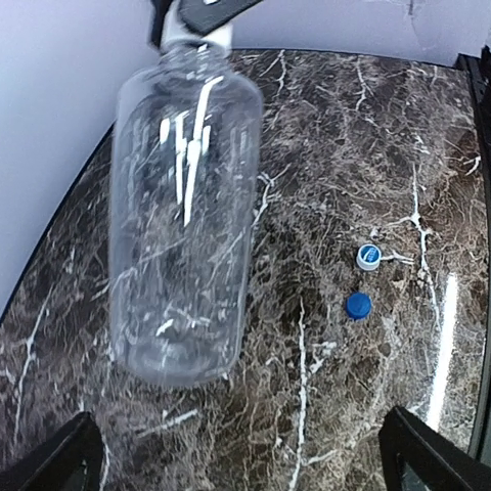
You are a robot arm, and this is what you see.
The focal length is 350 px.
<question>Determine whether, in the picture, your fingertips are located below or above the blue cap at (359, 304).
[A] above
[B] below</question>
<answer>[B]</answer>
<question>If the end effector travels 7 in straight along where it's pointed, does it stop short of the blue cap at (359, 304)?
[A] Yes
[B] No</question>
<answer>[A]</answer>
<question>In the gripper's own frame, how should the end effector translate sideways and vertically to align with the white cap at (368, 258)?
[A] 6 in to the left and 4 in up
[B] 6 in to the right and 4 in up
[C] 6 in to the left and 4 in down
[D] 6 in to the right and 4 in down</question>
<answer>[D]</answer>
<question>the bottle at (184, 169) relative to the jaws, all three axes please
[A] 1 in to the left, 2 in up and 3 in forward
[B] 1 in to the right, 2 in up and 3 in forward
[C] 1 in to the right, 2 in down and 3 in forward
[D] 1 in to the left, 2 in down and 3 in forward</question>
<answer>[A]</answer>
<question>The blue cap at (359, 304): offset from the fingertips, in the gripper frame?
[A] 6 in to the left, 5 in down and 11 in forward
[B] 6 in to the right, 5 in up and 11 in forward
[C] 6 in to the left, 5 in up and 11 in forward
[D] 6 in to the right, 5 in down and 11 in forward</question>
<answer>[D]</answer>
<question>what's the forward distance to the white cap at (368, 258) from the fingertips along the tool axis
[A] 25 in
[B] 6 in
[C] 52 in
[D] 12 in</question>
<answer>[D]</answer>
